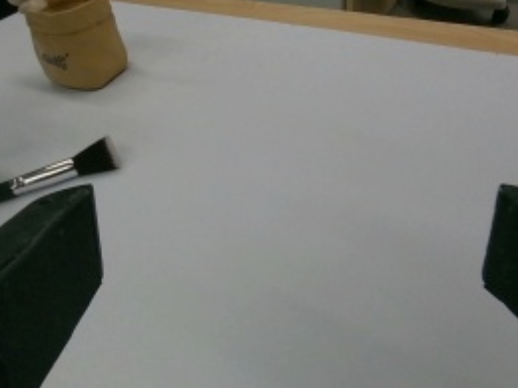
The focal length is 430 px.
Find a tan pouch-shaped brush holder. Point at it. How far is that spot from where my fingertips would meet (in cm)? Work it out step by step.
Where the fingertips would meet: at (286, 199), depth ≈ 11.2 cm
Tan pouch-shaped brush holder: at (74, 34), depth ≈ 37.5 cm
Ahead = object depth - fingertip depth = 37.5 - 11.2 = 26.3 cm
Right of the fingertips ≈ -16.3 cm
Down from the fingertips ≈ -12.8 cm
Distance = √(ahead² + right² + down²) = √(26.3² + (-16.3)² + (-12.8)²) = 33.5 cm
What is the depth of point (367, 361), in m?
0.194
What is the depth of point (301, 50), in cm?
42.0
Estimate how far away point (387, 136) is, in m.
0.309
